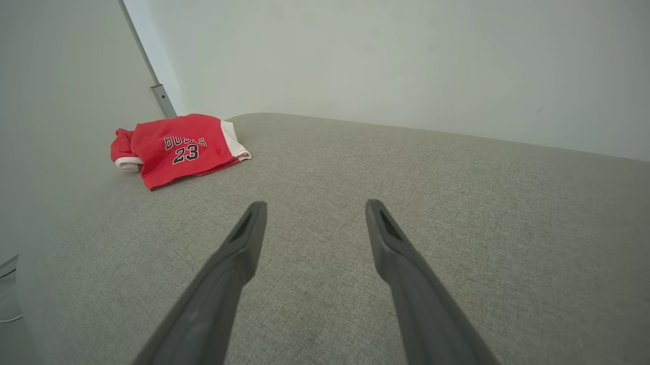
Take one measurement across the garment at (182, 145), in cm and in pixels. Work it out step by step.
Actual size ≈ 17.5 cm
Endpoints: (115, 164), (234, 132)
Size in the image = √((234 - 115)² + (164 - 132)²) = 123 px
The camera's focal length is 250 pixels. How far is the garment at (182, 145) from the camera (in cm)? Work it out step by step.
Distance = focal length · actual size / size in the image = 250 · 17.5 / 123 = 35.6 cm
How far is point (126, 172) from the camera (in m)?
0.390
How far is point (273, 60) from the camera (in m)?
0.639
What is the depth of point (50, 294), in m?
0.238
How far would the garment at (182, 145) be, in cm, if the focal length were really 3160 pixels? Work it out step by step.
Distance = focal length · actual size / size in the image = 3160 · 17.5 / 123 = 449.6 cm
